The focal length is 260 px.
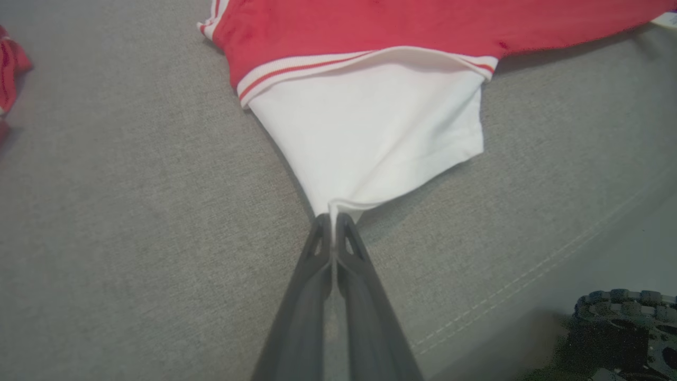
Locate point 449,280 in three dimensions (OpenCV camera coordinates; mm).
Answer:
(60, 42, 139)

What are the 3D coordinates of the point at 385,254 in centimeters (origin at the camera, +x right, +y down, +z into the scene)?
(2.5, 2.8, 13.8)

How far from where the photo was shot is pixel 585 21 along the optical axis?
198 mm

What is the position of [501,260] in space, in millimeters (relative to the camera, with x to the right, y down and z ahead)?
(92, 33, 145)

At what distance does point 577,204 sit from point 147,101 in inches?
11.01

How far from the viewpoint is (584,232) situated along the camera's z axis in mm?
158

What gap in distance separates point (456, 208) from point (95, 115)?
0.730ft

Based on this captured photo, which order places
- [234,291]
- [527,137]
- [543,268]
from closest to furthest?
[234,291]
[543,268]
[527,137]

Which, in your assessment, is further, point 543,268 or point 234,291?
point 543,268

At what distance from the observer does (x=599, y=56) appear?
0.208m

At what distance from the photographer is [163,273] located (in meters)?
0.123

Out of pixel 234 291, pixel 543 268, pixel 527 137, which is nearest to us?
pixel 234 291

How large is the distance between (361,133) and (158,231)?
0.387ft

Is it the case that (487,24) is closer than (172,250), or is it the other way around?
(172,250)

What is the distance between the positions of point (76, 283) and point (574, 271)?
273 mm

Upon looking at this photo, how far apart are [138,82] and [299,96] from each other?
0.107 m

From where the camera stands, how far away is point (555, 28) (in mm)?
190

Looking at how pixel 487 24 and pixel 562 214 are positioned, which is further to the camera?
pixel 487 24

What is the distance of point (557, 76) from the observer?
19.3 centimetres

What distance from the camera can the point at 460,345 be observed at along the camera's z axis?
132 mm

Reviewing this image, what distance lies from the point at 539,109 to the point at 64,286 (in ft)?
0.984

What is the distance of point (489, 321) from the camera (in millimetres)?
136

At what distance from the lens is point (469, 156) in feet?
0.507
